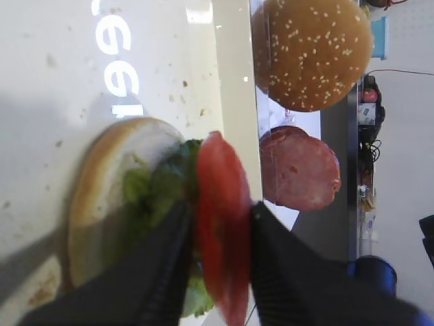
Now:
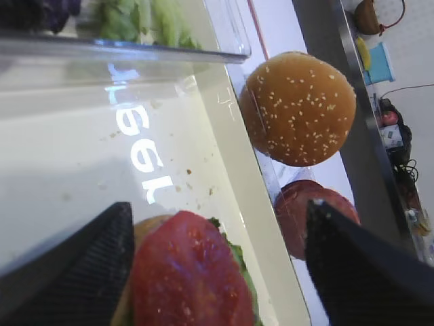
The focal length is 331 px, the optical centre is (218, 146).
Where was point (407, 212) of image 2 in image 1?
[359, 187]
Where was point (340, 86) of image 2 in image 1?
[363, 31]
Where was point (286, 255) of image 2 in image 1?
[260, 193]
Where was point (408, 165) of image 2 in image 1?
[373, 144]
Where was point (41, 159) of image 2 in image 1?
[26, 8]
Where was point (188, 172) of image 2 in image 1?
[185, 84]
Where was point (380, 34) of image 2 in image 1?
[385, 9]
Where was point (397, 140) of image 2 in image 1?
[371, 119]
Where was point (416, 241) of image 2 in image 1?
[359, 214]
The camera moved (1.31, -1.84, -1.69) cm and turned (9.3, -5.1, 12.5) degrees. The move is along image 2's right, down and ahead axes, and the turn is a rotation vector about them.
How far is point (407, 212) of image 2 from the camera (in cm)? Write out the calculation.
Match in image 1: (359, 187)
Lens distortion: small
Without the rotation = (359, 187) rotated by (-9.3, 5.1, -12.5) degrees = (412, 208)
Disparity in x = 412 - 407 = 5 px, too small to triangulate
Depth ≈ 138.6 cm
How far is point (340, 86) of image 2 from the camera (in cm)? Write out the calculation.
Match in image 1: (363, 31)
Lens distortion: small
Without the rotation = (363, 31) rotated by (-9.3, 5.1, -12.5) degrees = (368, 54)
Disparity in y = 54 - 86 = -32 px
Pixels from centre = 54 - 146 = -92 px
Depth = (focal length × move down - pixels from centre × move ahead) / disparity = (331 × (-1.84) - (-92) × (-1.69)) / (-32) = (-609.04 - 155.48) / (-32) = -764.52 / (-32) = 23.9 cm
